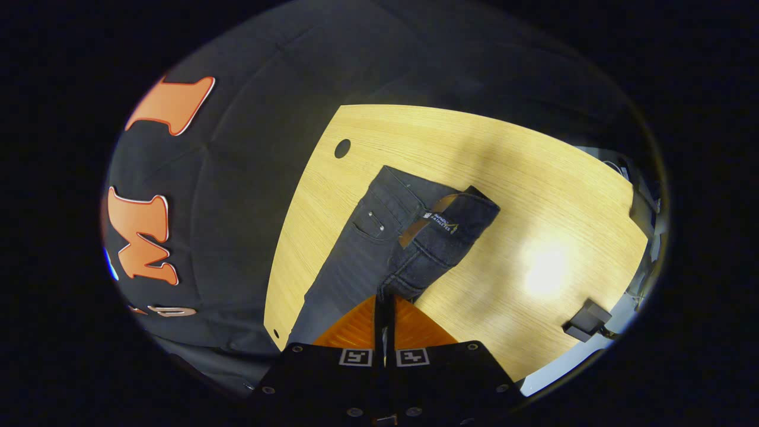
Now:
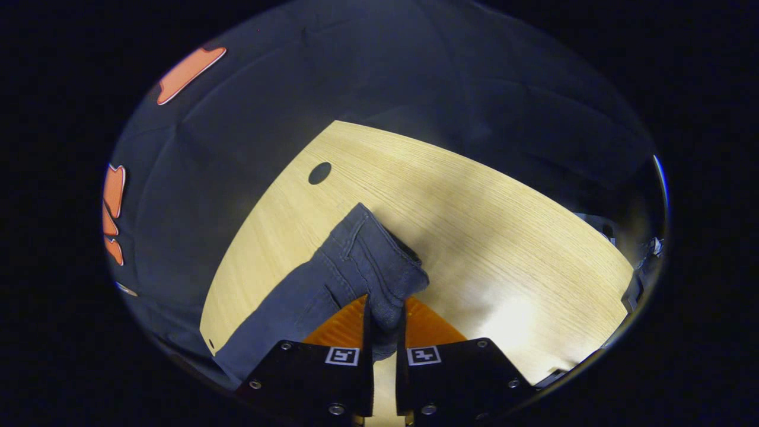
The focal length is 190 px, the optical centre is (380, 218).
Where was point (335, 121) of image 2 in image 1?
[341, 106]
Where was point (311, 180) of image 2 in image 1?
[336, 155]
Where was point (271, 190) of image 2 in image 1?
[306, 174]
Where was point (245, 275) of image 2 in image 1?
[302, 245]
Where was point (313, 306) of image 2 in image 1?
[363, 243]
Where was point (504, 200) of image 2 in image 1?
[483, 137]
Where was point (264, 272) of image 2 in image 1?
[319, 235]
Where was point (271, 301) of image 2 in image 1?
[329, 254]
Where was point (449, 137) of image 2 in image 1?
[443, 97]
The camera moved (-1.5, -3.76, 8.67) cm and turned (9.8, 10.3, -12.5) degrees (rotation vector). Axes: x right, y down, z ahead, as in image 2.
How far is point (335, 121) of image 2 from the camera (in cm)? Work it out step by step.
Match in image 1: (341, 106)
Lens distortion: too large to triangulate
Estimated depth ≈ 43.6 cm
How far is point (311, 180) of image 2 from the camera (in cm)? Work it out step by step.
Match in image 1: (336, 155)
Lens distortion: too large to triangulate
Estimated depth ≈ 34.6 cm
